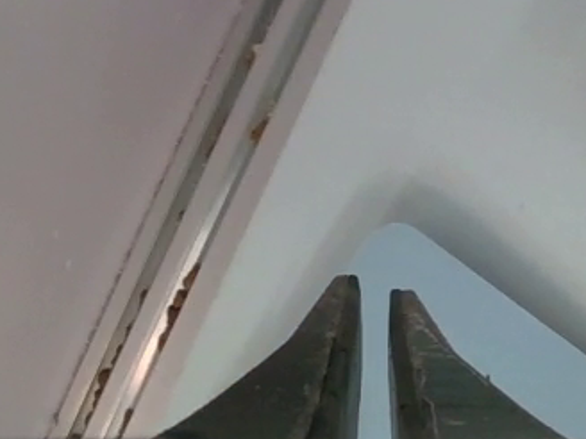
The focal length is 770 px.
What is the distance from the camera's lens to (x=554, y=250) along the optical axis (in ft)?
0.77

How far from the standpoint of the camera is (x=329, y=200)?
0.909ft

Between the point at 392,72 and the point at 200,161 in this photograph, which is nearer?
the point at 392,72

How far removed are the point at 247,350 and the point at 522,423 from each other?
214 mm

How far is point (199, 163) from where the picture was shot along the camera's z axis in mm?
361

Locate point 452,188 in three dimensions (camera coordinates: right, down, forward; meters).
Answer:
(0.054, -0.011, 0.254)

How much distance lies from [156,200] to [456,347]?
18.2cm

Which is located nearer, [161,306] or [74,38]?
[74,38]

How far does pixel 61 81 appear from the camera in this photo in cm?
30.2

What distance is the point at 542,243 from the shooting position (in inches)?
9.36

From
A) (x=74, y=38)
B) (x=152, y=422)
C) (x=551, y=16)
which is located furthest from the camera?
(x=152, y=422)

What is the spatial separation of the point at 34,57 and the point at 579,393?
0.723ft

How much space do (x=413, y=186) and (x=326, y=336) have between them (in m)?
0.15

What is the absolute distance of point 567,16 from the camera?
239 millimetres

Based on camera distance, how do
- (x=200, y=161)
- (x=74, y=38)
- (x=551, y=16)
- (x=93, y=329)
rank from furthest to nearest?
(x=93, y=329)
(x=200, y=161)
(x=74, y=38)
(x=551, y=16)

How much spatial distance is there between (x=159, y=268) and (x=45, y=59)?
12.1 centimetres

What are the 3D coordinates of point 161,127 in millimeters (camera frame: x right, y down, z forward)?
(-58, -42, 358)

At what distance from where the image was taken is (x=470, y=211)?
25.0 cm

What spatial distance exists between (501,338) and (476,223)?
1.50 inches

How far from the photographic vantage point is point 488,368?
0.787 feet

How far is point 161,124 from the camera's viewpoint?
14.05 inches

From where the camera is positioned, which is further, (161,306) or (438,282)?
(161,306)

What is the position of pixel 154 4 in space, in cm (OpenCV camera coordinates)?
(-5.5, -8.7, 31.9)
